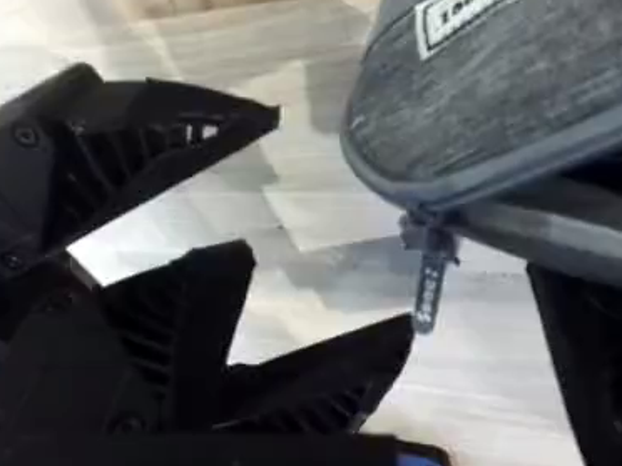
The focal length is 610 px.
Find out if the spot at pixel (226, 77) is farther than 20cm from the camera
Return a boolean.
Answer:
True
Compute the norm of the vector from the spot at pixel (315, 49) to the spot at pixel (116, 40). Answer in a sentence.
Answer:
The distance is about 10.1cm.
What distance separates the spot at pixel (520, 298) from the spot at pixel (288, 410)? Tell me briefly.
Answer:
~12.1cm
Is the spot at pixel (285, 211) in excess of 20cm from the lens? Return a boolean.
Answer:
True
